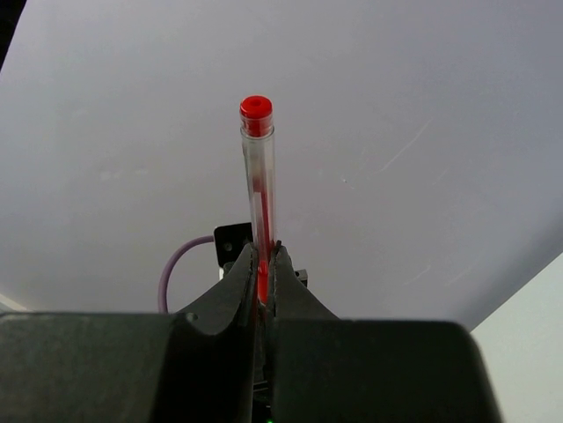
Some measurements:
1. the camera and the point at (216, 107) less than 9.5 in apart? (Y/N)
N
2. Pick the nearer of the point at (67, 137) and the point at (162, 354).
The point at (162, 354), by the look of it.
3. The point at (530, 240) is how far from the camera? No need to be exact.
24 in.
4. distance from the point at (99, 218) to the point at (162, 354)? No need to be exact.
roughly 27 in
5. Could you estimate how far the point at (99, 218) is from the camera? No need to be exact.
25 in from the camera.
